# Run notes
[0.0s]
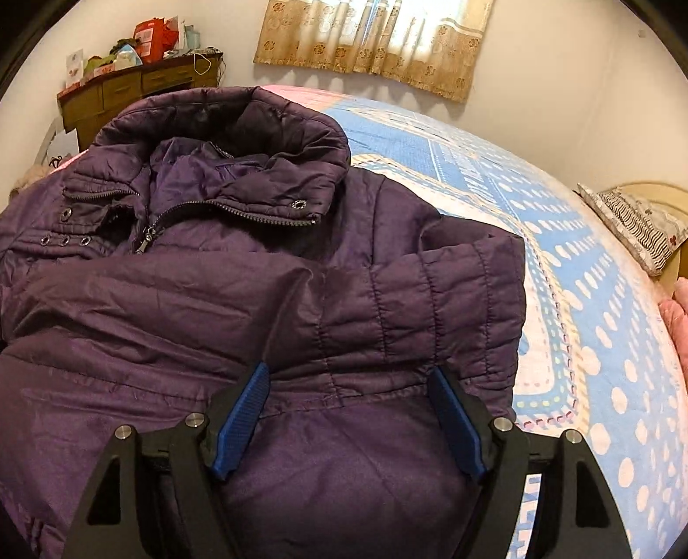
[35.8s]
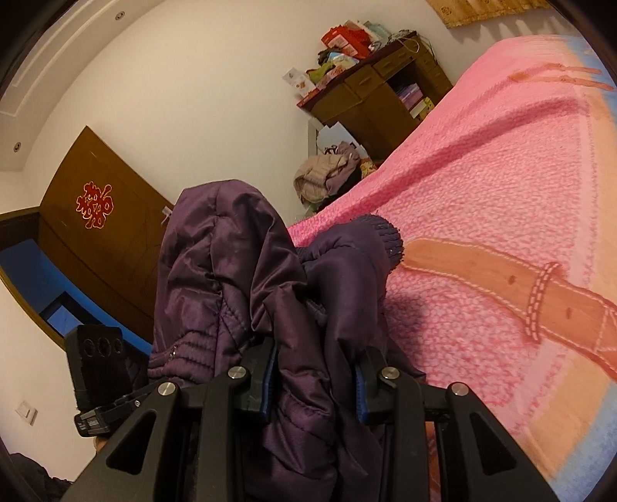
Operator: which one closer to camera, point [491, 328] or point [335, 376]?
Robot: The nearer one is point [335, 376].
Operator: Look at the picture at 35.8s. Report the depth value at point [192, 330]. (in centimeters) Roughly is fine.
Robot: It's about 11 centimetres away.
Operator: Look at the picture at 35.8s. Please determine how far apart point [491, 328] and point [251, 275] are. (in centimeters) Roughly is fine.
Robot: Around 15 centimetres.
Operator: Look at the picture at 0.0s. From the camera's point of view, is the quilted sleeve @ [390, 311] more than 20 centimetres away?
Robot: no
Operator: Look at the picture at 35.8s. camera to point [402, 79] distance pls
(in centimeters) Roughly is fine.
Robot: Around 136 centimetres.
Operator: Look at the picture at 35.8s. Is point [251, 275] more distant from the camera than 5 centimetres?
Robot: yes
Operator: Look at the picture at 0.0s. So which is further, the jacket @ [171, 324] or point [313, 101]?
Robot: Probably point [313, 101].
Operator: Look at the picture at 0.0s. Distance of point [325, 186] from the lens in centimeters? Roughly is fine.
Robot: It's 16 centimetres away.
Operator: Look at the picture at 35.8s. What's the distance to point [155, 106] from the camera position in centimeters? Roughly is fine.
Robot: The camera is 114 centimetres from point [155, 106].
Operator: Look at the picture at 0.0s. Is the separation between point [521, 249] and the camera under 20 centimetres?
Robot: yes
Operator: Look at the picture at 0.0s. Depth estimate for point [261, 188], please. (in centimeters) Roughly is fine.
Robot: Depth: 16 centimetres.
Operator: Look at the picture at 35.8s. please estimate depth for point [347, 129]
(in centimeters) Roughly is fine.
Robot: That's 150 centimetres.
